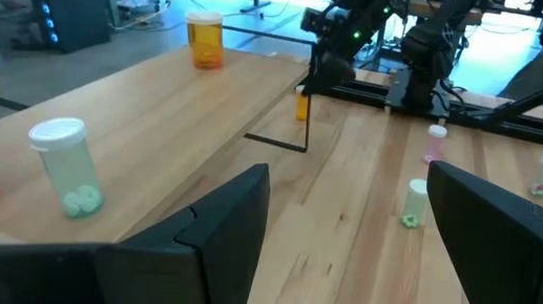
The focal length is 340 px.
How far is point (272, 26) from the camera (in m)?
3.821
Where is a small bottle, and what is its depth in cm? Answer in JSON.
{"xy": [58, 142], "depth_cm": 19.7}
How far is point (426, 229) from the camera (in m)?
0.432
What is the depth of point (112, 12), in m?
3.345
